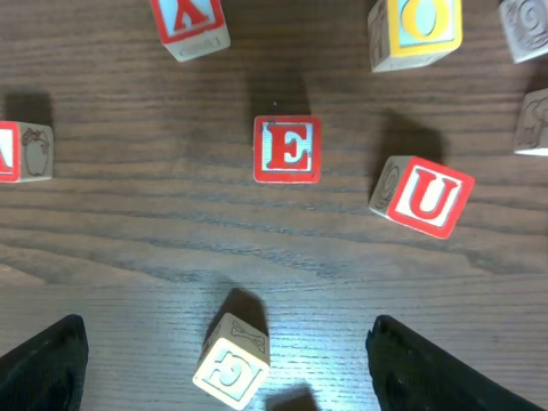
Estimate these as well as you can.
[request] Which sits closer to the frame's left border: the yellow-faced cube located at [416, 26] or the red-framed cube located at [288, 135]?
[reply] the red-framed cube
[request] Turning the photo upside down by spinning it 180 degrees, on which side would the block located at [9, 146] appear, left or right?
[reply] right
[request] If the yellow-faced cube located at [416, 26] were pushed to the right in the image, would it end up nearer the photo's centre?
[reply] no
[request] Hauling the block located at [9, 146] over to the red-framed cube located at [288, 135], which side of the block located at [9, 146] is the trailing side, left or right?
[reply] left
